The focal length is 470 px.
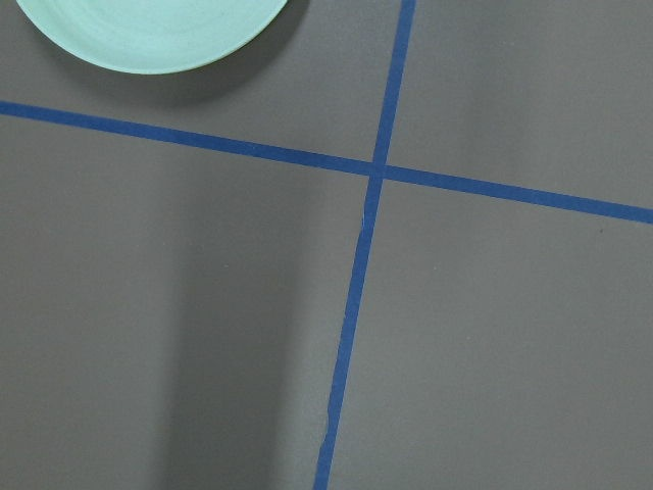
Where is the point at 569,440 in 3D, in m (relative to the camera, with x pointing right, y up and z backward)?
(0.178, -0.145, -0.344)

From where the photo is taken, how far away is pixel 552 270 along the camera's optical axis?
1.115 feet

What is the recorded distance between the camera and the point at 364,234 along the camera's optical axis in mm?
346

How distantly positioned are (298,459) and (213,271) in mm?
156

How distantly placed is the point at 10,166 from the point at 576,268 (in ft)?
1.410

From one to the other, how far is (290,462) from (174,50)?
1.033 feet

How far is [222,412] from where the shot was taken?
14.07 inches

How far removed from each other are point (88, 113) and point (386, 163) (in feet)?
0.744

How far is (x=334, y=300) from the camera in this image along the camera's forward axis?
35.0 cm

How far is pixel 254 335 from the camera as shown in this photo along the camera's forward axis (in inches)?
13.93

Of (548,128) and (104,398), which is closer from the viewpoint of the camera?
(548,128)

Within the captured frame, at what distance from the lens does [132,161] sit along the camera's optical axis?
35.4 cm

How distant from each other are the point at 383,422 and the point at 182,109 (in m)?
0.277

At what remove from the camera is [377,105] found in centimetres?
34.2

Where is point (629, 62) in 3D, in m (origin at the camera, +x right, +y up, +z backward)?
(0.214, 0.128, -0.331)

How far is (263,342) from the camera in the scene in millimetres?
354

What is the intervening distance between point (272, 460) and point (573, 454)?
223mm

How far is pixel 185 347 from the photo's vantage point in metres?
0.357

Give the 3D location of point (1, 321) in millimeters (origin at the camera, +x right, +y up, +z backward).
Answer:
(-252, -60, -364)
